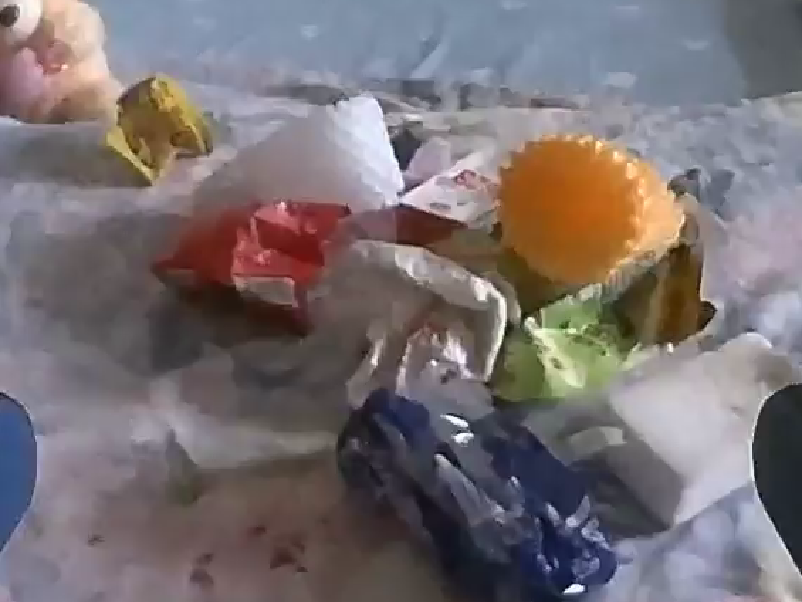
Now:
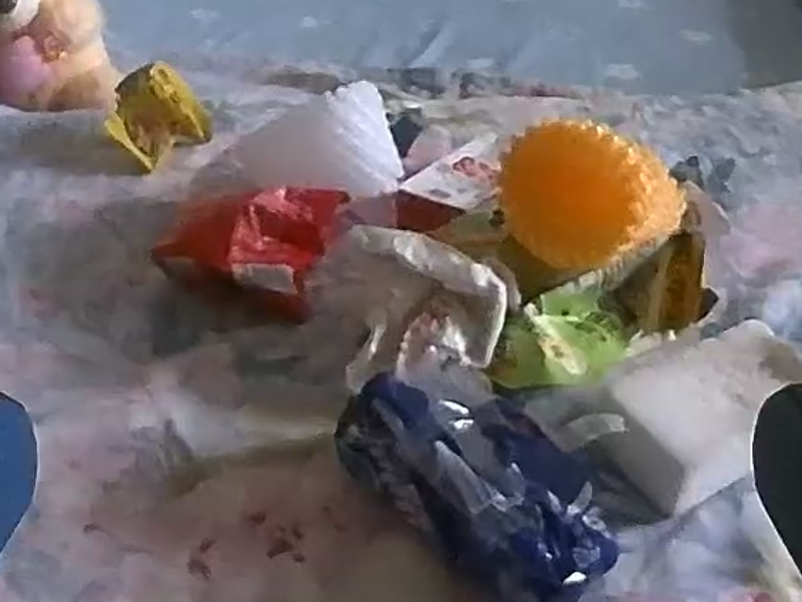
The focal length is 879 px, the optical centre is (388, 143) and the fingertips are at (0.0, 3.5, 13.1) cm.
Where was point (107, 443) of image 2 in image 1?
[109, 455]
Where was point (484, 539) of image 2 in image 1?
[483, 550]
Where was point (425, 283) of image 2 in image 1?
[425, 297]
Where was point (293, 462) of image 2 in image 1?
[294, 474]
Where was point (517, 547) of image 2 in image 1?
[516, 558]
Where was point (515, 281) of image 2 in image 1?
[515, 295]
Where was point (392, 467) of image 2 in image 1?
[392, 480]
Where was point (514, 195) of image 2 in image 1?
[513, 209]
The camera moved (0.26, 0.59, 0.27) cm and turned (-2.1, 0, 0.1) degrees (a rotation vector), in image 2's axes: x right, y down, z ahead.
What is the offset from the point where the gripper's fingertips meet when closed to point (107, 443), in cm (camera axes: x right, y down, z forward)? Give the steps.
Match in image 1: (109, 455)
Lens distortion: too large to triangulate
Depth ~ 32.4 cm
Right of the camera ~ -11.2 cm
Down from the camera ~ 12.0 cm
From the fingertips = (right, down, depth) - fingertips = (-11.2, 12.0, 32.4) - (0.0, 3.5, 13.1) = (-11.2, 8.5, 19.3) cm
Would closing now pinch that exact spot? no
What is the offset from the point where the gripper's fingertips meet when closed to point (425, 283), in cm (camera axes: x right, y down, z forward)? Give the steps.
Match in image 1: (425, 297)
Lens distortion: too large to triangulate
Depth ~ 33.9 cm
Right of the camera = (x - centre x) * depth / focal length = (425 - 388) * 33.9 / 879 = 1.4 cm
Down from the camera = (y - centre y) * depth / focal length = (283 - 143) * 33.9 / 879 = 5.4 cm
From the fingertips = (right, down, depth) - fingertips = (1.4, 5.4, 33.9) - (0.0, 3.5, 13.1) = (1.4, 1.9, 20.8) cm
Would closing now pinch that exact spot? no
